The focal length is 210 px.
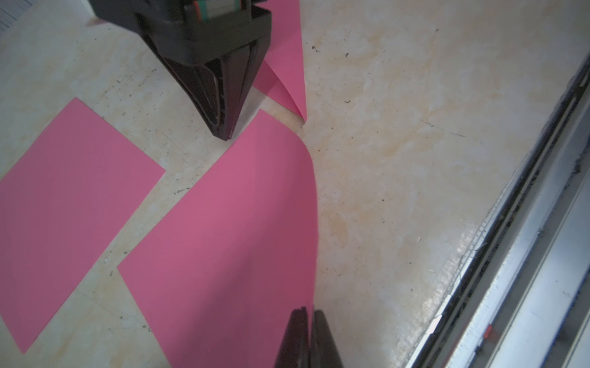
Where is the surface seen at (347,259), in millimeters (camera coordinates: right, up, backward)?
(38, -51, -151)

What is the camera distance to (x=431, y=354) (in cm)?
12.8

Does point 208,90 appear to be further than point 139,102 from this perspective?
No

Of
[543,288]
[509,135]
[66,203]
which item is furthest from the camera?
[66,203]

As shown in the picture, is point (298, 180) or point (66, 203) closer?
point (298, 180)

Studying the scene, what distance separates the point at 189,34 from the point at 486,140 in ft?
0.672

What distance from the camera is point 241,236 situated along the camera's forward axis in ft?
0.548

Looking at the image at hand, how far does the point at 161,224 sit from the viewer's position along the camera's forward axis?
0.603 ft

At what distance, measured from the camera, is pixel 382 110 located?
18.3 cm

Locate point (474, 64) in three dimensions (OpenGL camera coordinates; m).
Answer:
(0.153, 0.095, -0.181)

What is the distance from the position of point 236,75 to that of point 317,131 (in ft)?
0.257

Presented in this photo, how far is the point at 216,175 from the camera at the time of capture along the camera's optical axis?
18.8 centimetres

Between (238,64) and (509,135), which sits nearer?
(238,64)

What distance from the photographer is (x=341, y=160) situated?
0.574 ft

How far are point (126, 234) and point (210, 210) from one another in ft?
0.264

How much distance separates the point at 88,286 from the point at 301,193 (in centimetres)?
19.5

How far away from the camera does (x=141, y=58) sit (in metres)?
0.257

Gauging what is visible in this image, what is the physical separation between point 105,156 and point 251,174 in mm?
161

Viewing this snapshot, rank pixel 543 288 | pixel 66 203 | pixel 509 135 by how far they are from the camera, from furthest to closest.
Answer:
pixel 66 203
pixel 509 135
pixel 543 288

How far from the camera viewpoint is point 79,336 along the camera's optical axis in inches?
6.57

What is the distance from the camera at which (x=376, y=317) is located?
0.449 ft

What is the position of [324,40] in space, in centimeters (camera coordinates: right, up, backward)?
(3.0, 13.5, -21.7)

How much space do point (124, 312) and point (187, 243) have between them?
0.229 feet
